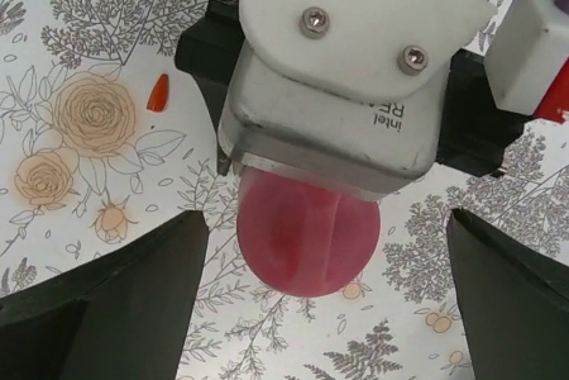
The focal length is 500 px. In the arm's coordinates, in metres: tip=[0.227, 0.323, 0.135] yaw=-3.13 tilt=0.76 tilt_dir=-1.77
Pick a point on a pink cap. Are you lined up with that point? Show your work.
Pink cap: at (309, 240)
Spot straight below the gripper: (325, 221)
Gap right in the image ≈ -0.007 m
Gap up in the image ≈ 0.000 m
Image right, in the arm's axes = (cos(yaw), sin(yaw)) = (cos(-3.13), sin(-3.13)) = (-1.000, -0.012)
Image up, in the arm's axes = (-sin(yaw), cos(yaw)) = (0.012, -1.000)
Move = gap right × image right + gap up × image up = -0.007 × (-1.000, -0.012) + 0.000 × (0.012, -1.000) = (0.007, 0.000) m
Goal = tip + move = (0.227, 0.323) + (0.007, 0.000) = (0.234, 0.323) m
Distance to move = √(0.007² + 0.000²) = 0.007 m
Lined up (within 0.02 m)? 0.007 < 0.02, so yes
